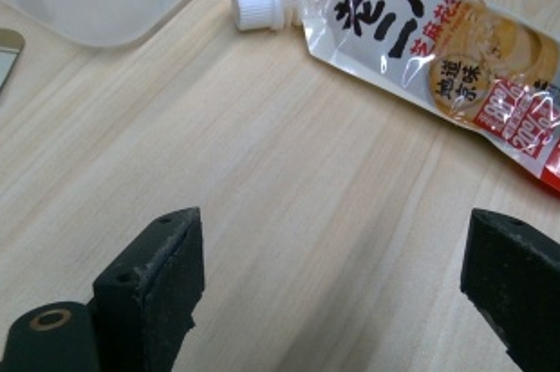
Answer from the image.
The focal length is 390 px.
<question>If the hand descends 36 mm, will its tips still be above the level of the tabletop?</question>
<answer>nope</answer>
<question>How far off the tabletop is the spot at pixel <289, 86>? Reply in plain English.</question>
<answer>Its height is 0 mm.</answer>
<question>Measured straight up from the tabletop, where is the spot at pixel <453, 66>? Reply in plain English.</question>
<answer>Its height is 15 mm.</answer>
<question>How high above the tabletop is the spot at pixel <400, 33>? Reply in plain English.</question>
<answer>It's 15 mm up.</answer>
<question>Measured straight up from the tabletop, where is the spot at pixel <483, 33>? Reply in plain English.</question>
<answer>It's 20 mm up.</answer>
